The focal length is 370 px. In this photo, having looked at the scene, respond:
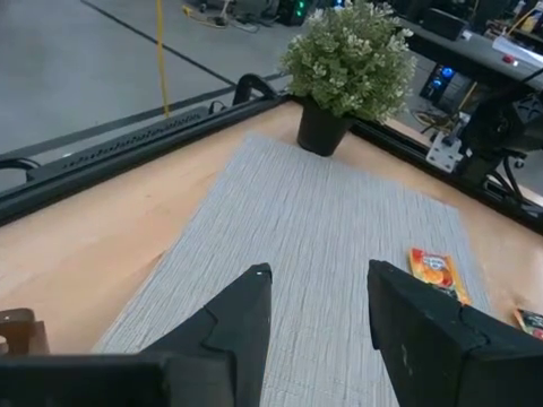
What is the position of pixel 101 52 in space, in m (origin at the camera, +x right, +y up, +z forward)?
(-1.197, 1.062, 2.608)

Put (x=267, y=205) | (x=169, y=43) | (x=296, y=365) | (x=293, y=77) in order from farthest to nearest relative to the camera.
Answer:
(x=169, y=43) → (x=293, y=77) → (x=267, y=205) → (x=296, y=365)

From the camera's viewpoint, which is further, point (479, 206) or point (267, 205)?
point (479, 206)

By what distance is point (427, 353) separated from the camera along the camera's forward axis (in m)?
0.07

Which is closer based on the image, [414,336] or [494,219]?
[414,336]

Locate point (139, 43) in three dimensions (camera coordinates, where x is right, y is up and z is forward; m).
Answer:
(-1.044, 1.270, 2.936)

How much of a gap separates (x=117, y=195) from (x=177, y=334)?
35.8 centimetres

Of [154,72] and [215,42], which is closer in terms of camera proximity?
[154,72]

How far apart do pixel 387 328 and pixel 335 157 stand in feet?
1.73

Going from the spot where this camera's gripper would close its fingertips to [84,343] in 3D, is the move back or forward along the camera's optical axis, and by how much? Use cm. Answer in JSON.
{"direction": "forward", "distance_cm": 15.6}

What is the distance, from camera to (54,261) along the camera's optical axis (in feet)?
1.01

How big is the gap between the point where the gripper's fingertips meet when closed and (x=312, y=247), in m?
0.31

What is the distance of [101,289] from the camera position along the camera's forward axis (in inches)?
11.85

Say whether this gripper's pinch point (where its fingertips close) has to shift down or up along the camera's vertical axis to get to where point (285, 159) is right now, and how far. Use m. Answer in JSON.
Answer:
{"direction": "up", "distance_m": 0.085}

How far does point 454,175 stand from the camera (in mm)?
644

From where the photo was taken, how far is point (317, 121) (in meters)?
0.55

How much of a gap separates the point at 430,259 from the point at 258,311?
17.07 inches

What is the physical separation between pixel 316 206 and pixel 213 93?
2.36 m

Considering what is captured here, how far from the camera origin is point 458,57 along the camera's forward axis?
3.315 feet

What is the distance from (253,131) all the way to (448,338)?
0.55 metres

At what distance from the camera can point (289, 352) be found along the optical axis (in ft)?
1.00

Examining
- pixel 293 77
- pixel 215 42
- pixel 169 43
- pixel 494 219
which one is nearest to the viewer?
pixel 293 77

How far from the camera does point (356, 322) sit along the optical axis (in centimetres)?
34.9

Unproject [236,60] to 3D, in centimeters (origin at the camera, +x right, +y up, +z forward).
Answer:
(-30.0, 125.3, 322.7)

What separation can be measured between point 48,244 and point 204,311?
1.000 ft

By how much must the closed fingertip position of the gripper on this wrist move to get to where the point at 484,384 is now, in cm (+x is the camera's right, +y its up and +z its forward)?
(1.8, -0.7, -5.6)

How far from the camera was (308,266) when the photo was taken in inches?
15.39
